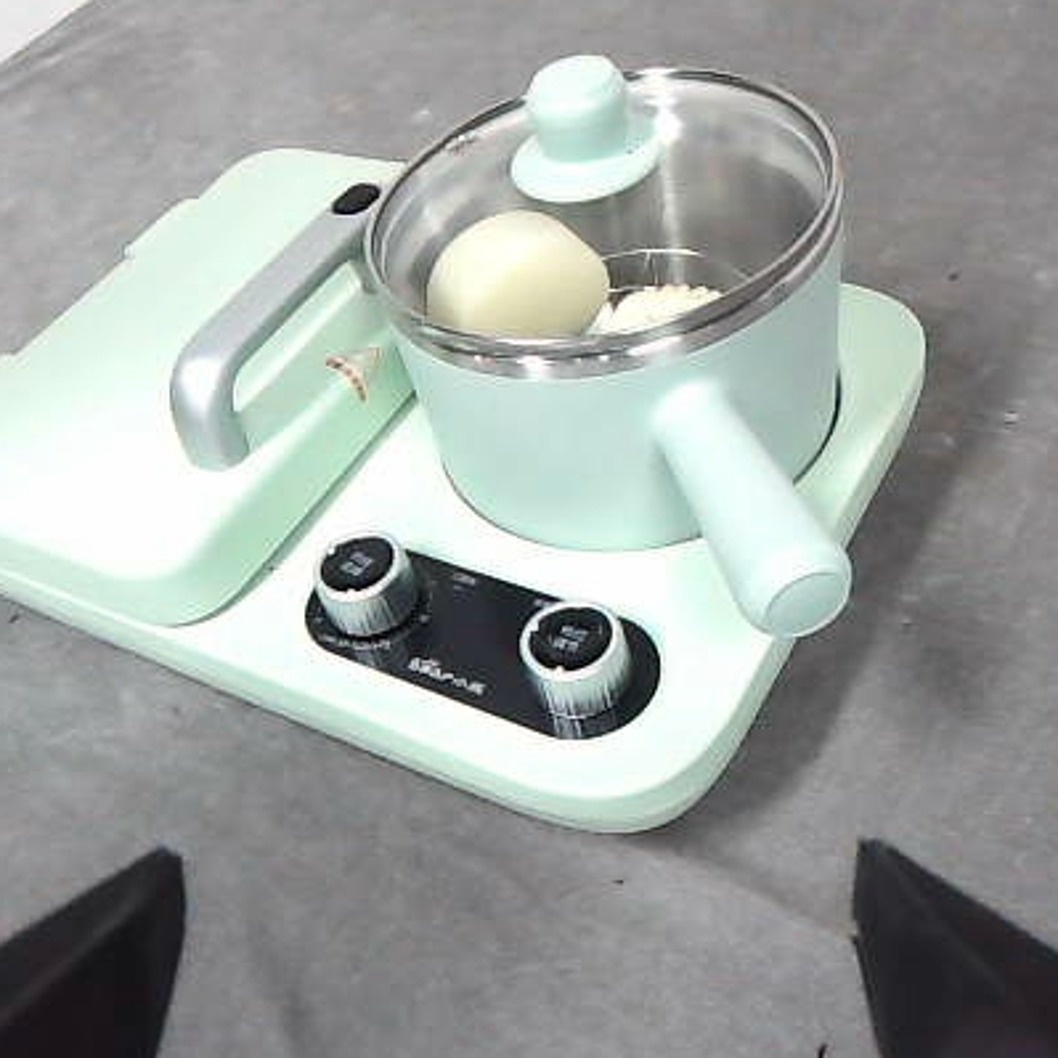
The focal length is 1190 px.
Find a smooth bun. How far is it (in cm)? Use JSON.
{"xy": [515, 277], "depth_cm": 42.0}
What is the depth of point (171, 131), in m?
0.832
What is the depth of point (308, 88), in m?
0.831
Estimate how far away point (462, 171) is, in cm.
42.9
